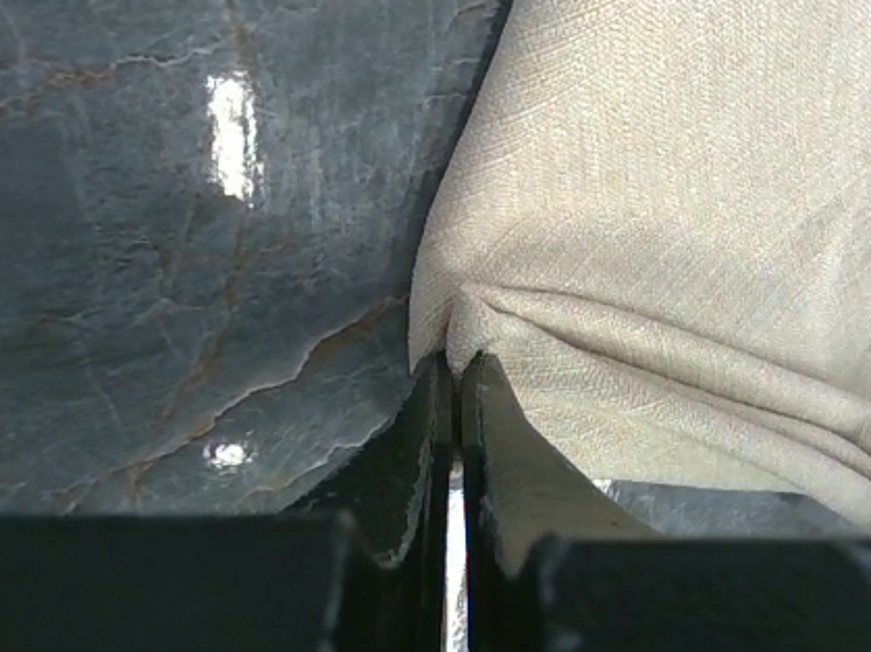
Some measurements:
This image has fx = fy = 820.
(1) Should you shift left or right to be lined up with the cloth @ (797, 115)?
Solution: Right, as far as I can tell.
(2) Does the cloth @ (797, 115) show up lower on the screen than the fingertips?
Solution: No.
